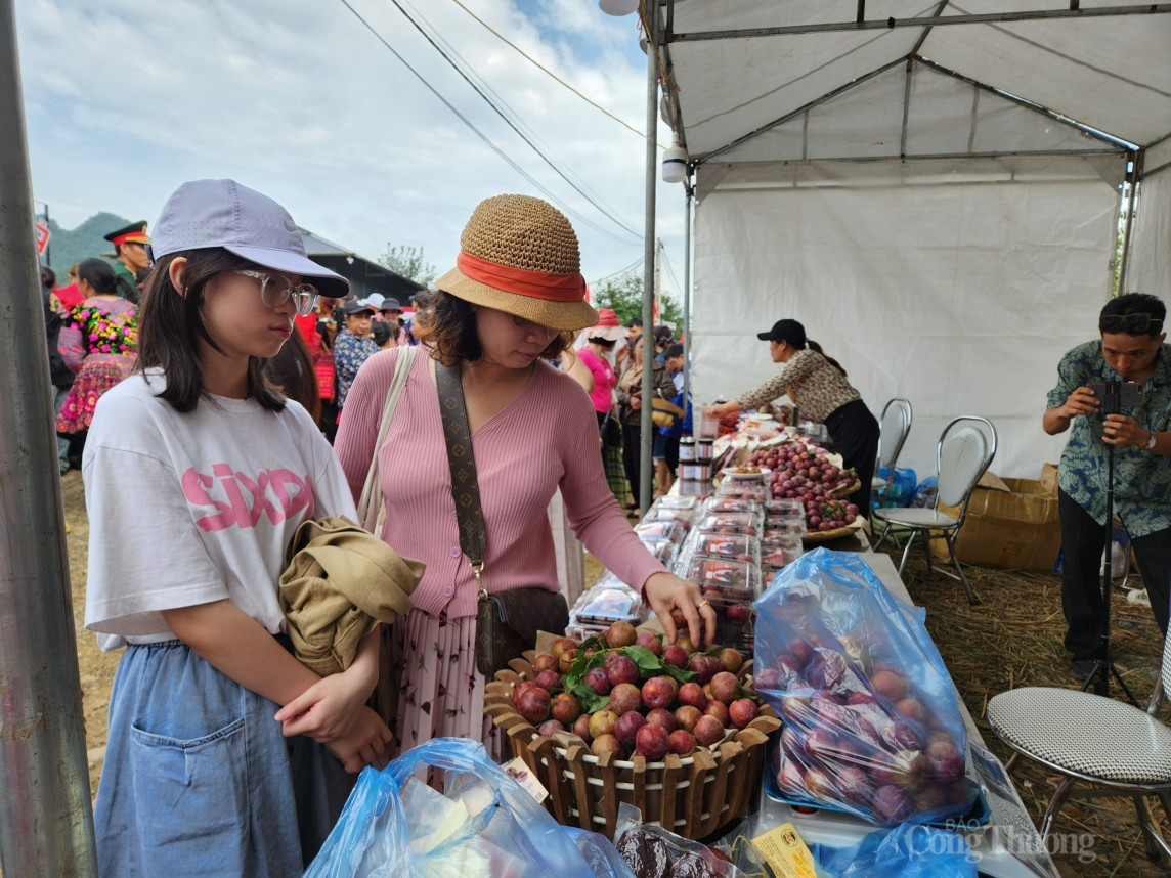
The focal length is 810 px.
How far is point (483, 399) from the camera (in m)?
1.383
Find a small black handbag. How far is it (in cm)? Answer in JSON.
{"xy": [504, 607], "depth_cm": 131.7}
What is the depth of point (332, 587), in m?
1.047
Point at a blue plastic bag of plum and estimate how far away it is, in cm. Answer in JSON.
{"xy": [859, 697], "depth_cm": 99.4}
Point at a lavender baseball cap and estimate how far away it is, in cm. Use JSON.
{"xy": [239, 229], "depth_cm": 100.1}
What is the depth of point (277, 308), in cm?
104.9
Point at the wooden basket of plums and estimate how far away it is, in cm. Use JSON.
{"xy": [636, 730], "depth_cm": 97.9}
